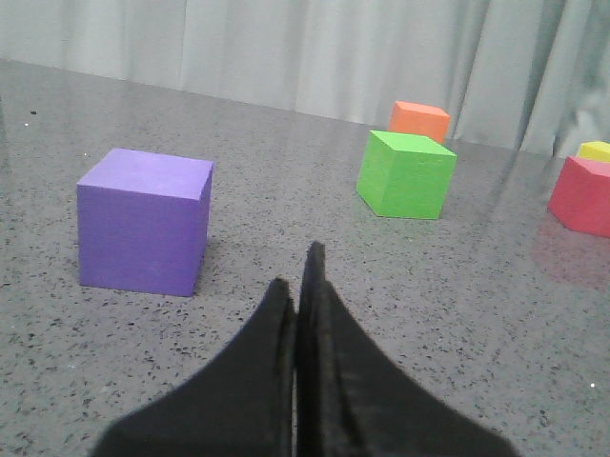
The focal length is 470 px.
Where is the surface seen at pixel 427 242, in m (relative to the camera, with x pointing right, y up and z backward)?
(0.098, -0.028, -0.377)

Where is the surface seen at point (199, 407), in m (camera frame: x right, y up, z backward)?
(-0.014, -0.027, -0.063)

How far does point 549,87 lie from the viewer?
713mm

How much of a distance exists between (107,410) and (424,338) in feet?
0.535

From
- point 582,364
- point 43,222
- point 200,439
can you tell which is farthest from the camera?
point 43,222

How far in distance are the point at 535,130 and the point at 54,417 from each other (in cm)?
75.6

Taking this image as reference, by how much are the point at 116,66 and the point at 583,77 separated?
2.376 feet

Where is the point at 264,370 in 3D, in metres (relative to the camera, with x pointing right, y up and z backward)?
(-0.007, -0.026, -0.076)

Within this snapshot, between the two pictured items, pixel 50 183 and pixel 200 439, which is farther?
pixel 50 183

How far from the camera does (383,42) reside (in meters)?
0.707

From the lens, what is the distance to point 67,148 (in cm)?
43.5

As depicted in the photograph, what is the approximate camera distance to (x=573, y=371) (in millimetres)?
257

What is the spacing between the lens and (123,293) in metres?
0.253

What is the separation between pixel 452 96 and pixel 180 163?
1.863 feet

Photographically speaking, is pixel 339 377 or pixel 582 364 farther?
pixel 582 364

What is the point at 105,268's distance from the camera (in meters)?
0.249

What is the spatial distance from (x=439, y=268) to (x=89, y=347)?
23.4 centimetres

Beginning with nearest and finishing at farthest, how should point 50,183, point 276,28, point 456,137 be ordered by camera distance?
point 50,183
point 276,28
point 456,137

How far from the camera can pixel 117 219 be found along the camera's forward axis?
0.780 ft

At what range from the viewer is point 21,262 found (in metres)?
0.264

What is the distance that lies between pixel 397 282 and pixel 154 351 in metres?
0.162

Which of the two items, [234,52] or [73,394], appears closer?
[73,394]

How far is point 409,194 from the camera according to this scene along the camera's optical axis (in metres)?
0.407
